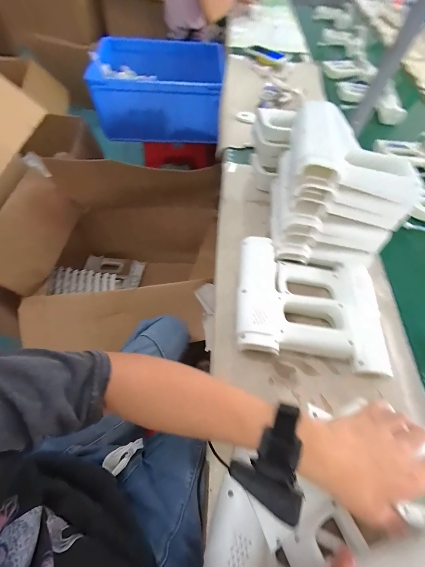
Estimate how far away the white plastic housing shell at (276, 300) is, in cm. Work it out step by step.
Edge pixels: (242, 242), (392, 375)
True size ≈ 34.7 cm
Size in the image = √((392 − 242)² + (375 − 242)²) = 200 px
Focal length ≈ 260 px
Distance = focal length × true size ÷ size in the image = 260 × 34.7 ÷ 200 = 45.1 cm
